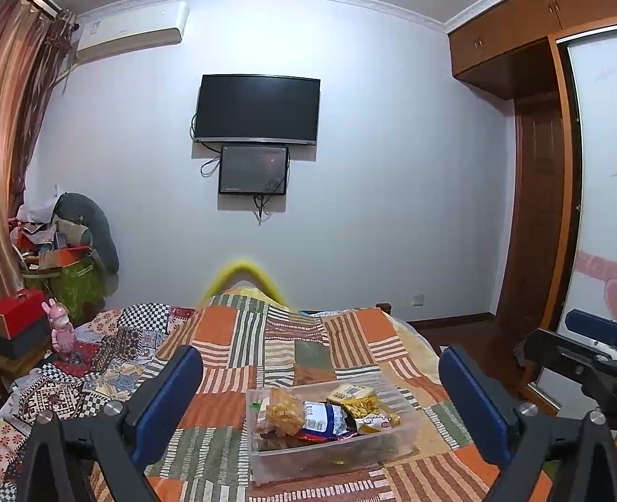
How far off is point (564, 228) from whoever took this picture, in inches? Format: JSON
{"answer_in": 37.5}

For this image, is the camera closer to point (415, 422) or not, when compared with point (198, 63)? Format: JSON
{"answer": true}

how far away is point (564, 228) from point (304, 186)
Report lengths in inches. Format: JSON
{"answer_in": 58.5}

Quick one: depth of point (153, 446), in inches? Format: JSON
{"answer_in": 2.5}

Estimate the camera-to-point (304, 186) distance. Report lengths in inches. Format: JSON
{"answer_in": 67.9}

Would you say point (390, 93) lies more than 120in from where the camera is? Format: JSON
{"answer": false}

